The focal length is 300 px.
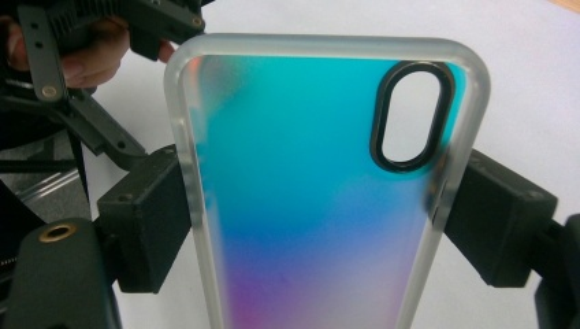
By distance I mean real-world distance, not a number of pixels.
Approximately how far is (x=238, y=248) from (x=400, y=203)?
0.05m

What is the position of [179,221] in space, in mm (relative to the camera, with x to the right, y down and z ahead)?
(-28, 15, 76)

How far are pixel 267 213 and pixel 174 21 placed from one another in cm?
13.4

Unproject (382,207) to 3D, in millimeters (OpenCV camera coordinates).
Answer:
(25, 12, 81)

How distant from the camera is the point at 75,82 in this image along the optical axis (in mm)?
182

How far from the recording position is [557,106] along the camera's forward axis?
241 millimetres

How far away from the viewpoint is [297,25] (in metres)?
0.36

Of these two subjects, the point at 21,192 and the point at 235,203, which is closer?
the point at 235,203

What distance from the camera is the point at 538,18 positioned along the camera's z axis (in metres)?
0.29

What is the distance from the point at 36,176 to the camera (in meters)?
1.28

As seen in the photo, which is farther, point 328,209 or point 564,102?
point 564,102

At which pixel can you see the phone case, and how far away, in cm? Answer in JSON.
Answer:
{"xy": [308, 206], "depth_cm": 8.2}

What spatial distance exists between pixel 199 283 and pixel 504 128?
0.891 ft

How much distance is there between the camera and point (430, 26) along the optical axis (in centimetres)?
31.6

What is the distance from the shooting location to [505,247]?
0.06m

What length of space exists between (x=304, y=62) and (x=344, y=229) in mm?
47

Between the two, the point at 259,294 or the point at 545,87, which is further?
the point at 545,87

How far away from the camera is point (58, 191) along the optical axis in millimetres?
1216
